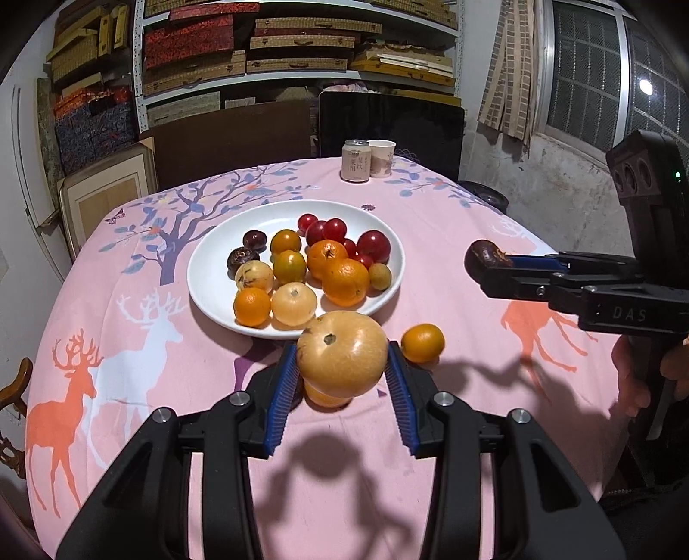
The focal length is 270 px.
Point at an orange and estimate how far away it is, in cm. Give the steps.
Location: (345, 277)
Edge pixels: (323, 275), (366, 289)
Apparent span = √((366 - 323)² + (289 - 275)²) = 45 px
Real span ≈ 4.4 cm
Distance = focal length · real span / apparent span = 270 · 4.4 / 45 = 26.4 cm
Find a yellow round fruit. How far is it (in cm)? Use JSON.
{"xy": [422, 343], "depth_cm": 22.0}
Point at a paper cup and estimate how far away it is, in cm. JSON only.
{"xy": [381, 148], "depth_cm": 53.9}
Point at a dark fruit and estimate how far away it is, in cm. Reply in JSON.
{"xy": [240, 255], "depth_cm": 29.6}
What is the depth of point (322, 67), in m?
1.037
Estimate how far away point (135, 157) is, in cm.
88.9
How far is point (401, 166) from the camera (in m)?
0.655
